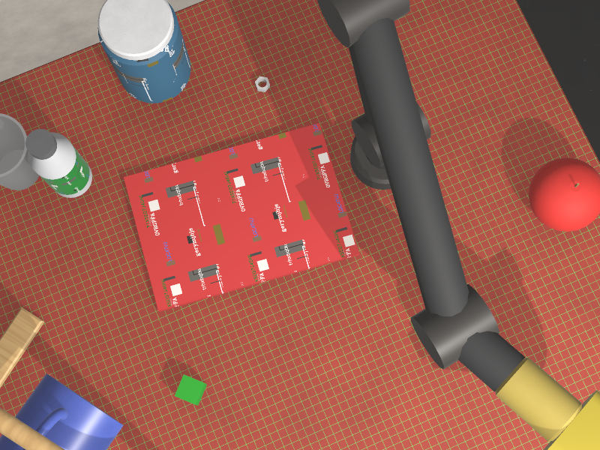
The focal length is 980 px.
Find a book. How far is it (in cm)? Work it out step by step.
Pixel: (240, 217)
Endpoints: (141, 244), (339, 188)
Size in the image = √((339 − 141)² + (244 − 188)²) = 206 px
Physical size ≈ 24.1 cm
Distance = focal length × physical size ÷ size in the image = 980 × 24.1 ÷ 206 = 114.7 cm
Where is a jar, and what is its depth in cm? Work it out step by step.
Pixel: (145, 48)
Endpoints: (108, 59), (182, 36)
Size in the image = √((182 − 108)² + (59 − 36)²) = 77 px
Physical size ≈ 8.4 cm
Distance = focal length × physical size ÷ size in the image = 980 × 8.4 ÷ 77 = 106.9 cm
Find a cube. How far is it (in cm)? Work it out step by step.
Pixel: (190, 390)
Endpoints: (179, 385), (201, 394)
Size in the image = √((201 − 179)² + (394 − 385)²) = 24 px
Physical size ≈ 2.7 cm
Distance = focal length × physical size ÷ size in the image = 980 × 2.7 ÷ 24 = 110.2 cm
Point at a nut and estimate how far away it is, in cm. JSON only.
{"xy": [259, 81], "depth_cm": 119.0}
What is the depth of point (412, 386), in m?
1.118
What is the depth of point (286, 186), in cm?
115.7
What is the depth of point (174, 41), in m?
1.069
